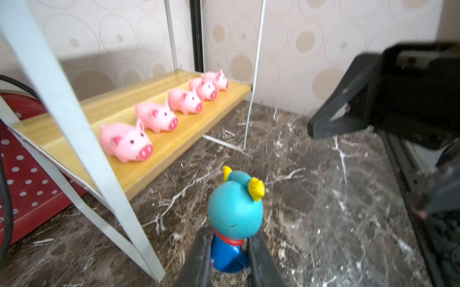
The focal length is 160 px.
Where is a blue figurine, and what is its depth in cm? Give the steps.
Position in the image: (235, 207)
Edges: (209, 217), (261, 222)
Span in the image = sqrt((261 - 209)**2 + (222 - 217)**2) = 52 px
True span ~ 2.6 cm
Distance = focal length * true span / span in the image = 160 * 2.6 / 52 = 8.0 cm
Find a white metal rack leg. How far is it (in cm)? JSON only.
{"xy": [80, 132], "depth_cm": 8.6}
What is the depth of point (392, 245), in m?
0.257
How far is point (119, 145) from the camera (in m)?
0.137
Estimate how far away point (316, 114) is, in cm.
13.4
